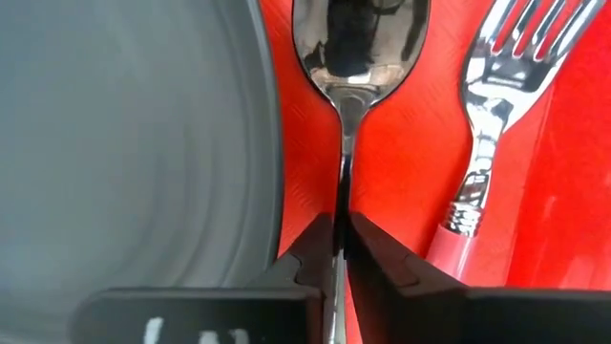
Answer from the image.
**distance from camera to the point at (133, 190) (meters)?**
0.121 meters

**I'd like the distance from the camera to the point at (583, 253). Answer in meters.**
0.101 meters

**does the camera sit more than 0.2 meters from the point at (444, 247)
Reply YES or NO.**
NO

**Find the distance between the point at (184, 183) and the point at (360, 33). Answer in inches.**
3.1 inches

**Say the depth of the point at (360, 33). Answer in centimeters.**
9.2 centimeters

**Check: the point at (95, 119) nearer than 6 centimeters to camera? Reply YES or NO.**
NO

